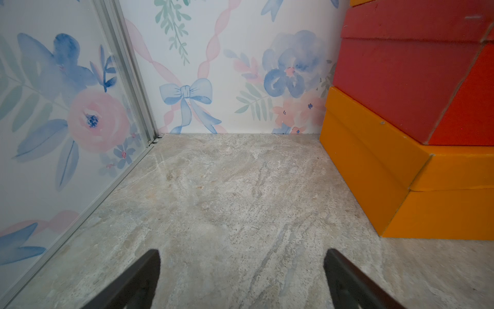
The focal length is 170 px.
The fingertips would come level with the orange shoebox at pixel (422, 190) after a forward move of 78 mm.
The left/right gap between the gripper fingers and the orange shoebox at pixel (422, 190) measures 179 mm to the right.
